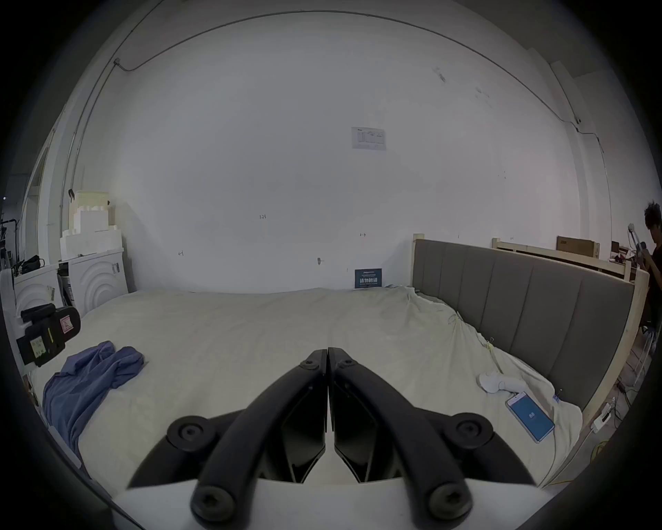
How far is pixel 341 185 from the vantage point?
1.118 metres

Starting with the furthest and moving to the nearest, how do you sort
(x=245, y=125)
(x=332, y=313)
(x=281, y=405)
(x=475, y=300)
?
(x=245, y=125)
(x=332, y=313)
(x=475, y=300)
(x=281, y=405)

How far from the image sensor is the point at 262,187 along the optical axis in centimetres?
108.4

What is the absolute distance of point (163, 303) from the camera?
842 mm

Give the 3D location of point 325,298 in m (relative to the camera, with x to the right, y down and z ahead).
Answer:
(-0.029, 0.172, 1.008)

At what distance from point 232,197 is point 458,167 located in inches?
62.56

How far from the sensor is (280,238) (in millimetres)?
1147

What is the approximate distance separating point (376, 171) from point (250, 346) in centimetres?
114.9

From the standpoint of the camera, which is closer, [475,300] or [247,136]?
[475,300]

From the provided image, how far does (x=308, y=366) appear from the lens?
8.4 cm

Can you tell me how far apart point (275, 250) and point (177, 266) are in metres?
0.765

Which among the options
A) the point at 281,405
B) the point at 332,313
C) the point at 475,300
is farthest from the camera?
the point at 332,313

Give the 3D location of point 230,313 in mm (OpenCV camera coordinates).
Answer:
(-461, 219, 809)

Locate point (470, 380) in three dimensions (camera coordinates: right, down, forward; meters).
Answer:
(0.347, 0.286, 0.350)

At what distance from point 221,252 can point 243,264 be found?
0.172m

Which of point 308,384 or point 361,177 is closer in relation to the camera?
point 308,384

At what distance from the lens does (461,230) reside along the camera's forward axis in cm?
122.4

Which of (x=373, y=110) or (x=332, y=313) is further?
(x=373, y=110)

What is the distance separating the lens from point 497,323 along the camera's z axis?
449mm

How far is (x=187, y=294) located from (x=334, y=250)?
991 millimetres

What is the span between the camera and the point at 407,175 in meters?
1.131

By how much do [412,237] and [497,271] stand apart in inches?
29.91

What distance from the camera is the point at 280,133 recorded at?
102.5cm
